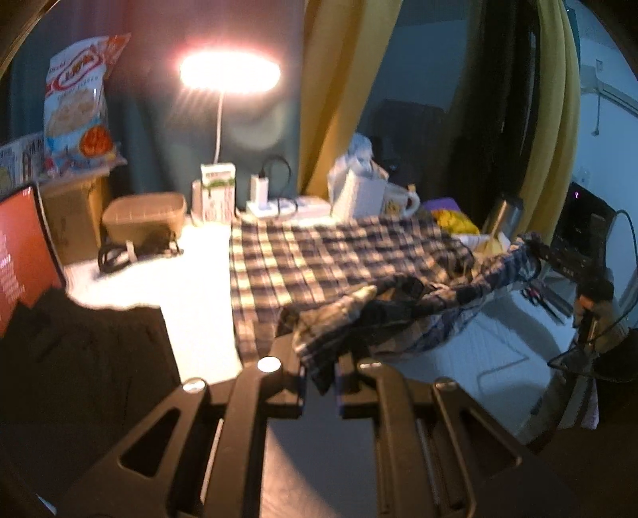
Distance from camera: which is greater, the power strip at (287,207) or the white table at (188,287)?
1) the white table
2) the power strip
-> 2)
Point (218,360) or point (323,285), which one's closer?
1) point (323,285)
2) point (218,360)
-> 2)
At what distance from the camera does the carton at (217,191) appear?
1) 127.6 cm
2) 73.6 cm
3) 42.4 cm
-> 3)
What's the depth of the lit desk lamp at (229,72) in this frame?
1) 26.9 cm
2) 118.0 cm
3) 56.3 cm
-> 1)
Find the depth of point (350,148).
1) 78.6 cm
2) 53.8 cm
-> 2)
Tell me the distance between the camera and point (366,53).
1) 7.4 cm
2) 35.7 cm
3) 16.3 cm
4) 3.4 cm
-> 2)
I want to know how far point (469,336) is from the camera.
1) 19.7 cm
2) 32.6 cm
-> 2)
Estimate depth: point (141,92).
1) 27.8 cm
2) 6.6 cm
3) 13.6 cm
-> 1)
